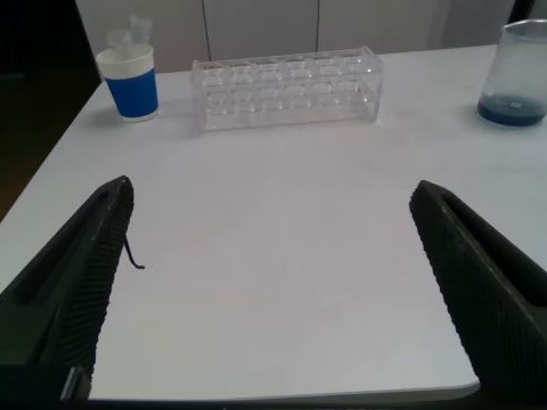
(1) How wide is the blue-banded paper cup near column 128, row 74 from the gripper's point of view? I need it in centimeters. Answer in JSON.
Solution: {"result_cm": 6.1}
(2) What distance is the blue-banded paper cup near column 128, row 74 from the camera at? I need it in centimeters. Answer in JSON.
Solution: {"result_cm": 48.7}
